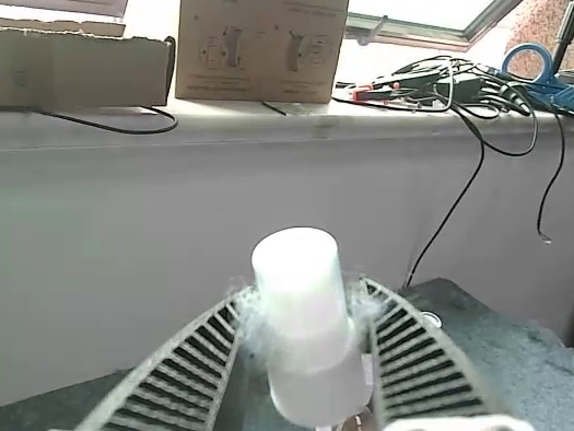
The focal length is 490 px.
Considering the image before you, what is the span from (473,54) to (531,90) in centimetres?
69.2

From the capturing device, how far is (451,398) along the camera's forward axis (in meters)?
0.089

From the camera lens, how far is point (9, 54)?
0.328 meters

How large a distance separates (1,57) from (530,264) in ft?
3.053

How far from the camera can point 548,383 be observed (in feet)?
1.829

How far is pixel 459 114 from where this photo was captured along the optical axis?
2.061 feet

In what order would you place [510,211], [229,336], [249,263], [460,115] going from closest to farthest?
[229,336]
[249,263]
[460,115]
[510,211]

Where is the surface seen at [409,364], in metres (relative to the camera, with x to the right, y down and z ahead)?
(0.025, 0.030, 0.099)

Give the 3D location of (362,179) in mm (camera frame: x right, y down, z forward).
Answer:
(93, -44, 605)

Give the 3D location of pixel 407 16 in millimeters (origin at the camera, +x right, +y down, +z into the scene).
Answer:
(292, -481, 1206)

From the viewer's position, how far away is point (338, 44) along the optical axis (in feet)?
1.815

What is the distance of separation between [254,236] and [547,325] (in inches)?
34.46

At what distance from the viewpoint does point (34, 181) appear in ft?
1.297

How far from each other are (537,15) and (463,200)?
822 mm

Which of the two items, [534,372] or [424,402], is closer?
[424,402]

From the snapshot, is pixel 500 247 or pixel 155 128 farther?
pixel 500 247

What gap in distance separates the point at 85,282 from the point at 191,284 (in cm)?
10.7

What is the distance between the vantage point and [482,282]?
869mm

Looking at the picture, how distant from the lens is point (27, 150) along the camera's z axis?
38.4 cm

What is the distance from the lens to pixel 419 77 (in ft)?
2.122

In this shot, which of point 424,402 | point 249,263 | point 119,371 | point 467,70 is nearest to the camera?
point 424,402

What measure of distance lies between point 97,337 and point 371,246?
35.8 centimetres

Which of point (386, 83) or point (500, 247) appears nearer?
point (386, 83)
